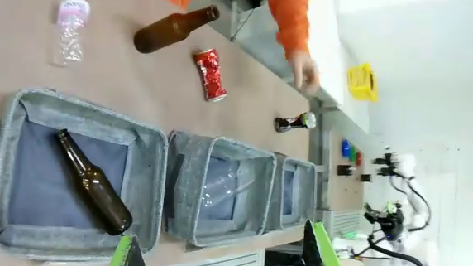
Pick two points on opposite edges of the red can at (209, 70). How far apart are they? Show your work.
Real size ≈ 11.8 cm
Opposite edges: (204, 52), (218, 99)
Apparent size = √((218 − 204)² + (99 − 52)²) = 49 px
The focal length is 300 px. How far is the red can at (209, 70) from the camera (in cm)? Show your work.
Distance = focal length × real size ÷ apparent size = 300 × 11.8 ÷ 49 = 72.2 cm
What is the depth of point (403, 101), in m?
3.002
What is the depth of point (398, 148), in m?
3.023
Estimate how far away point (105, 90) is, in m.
0.516
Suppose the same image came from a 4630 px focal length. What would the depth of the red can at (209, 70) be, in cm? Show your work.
Distance = focal length × real size ÷ apparent size = 4630 × 11.8 ÷ 49 = 1115.0 cm
